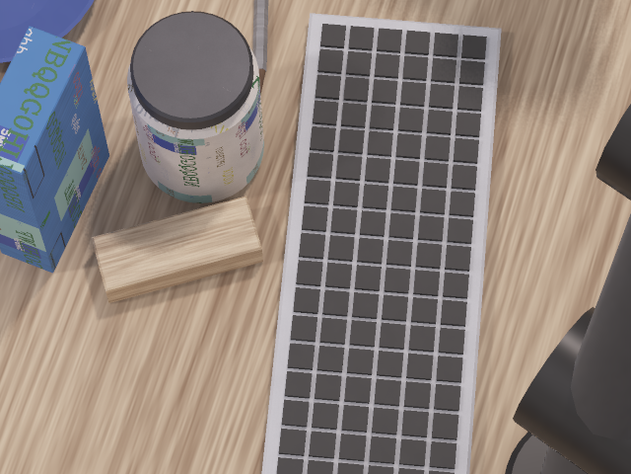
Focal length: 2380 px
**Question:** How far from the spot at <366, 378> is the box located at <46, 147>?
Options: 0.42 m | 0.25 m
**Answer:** 0.25 m

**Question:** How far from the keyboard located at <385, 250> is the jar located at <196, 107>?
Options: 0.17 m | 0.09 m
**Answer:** 0.17 m

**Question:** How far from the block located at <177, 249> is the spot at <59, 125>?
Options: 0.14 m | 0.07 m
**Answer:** 0.14 m

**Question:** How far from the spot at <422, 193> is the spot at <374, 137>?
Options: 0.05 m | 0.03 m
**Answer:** 0.05 m

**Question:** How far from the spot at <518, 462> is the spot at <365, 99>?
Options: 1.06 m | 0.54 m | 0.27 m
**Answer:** 0.27 m

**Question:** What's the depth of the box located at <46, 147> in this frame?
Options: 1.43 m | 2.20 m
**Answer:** 1.43 m

